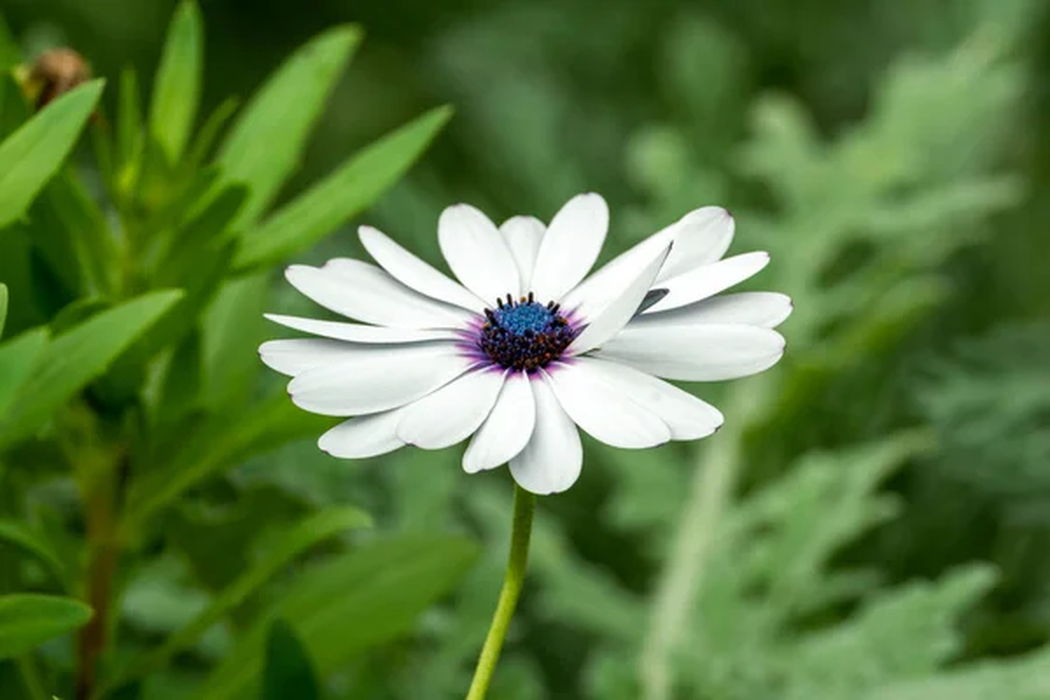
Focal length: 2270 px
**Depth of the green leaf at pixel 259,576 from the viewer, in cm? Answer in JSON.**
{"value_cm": 34.6}

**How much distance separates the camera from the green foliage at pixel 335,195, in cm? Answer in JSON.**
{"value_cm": 34.7}

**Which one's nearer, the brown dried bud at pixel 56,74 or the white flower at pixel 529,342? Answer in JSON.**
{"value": "white flower"}

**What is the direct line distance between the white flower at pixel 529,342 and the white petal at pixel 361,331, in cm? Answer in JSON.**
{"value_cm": 2.1}

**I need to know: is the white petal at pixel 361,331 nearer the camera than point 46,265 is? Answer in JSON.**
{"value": true}

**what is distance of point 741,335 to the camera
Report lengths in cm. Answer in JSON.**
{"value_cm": 26.3}

